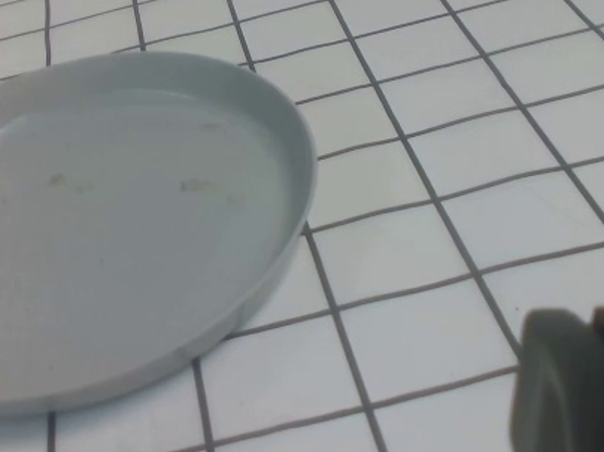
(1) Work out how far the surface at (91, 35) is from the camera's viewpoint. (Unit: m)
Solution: Around 0.46 m
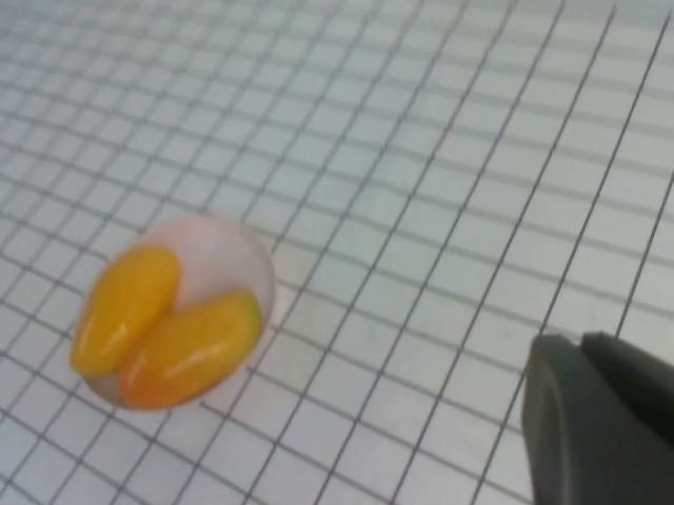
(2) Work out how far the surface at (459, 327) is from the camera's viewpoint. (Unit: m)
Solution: Around 0.49 m
